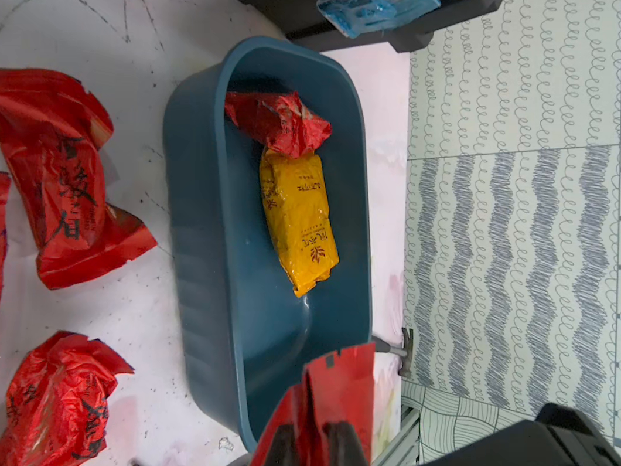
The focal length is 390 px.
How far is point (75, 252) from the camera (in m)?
0.186
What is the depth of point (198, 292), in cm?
23.3
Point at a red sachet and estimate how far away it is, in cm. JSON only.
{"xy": [53, 125], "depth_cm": 16.9}
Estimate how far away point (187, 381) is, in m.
0.266
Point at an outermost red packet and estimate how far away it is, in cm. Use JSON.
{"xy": [53, 401], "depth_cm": 16.2}
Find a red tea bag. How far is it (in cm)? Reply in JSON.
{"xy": [276, 120], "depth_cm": 26.0}
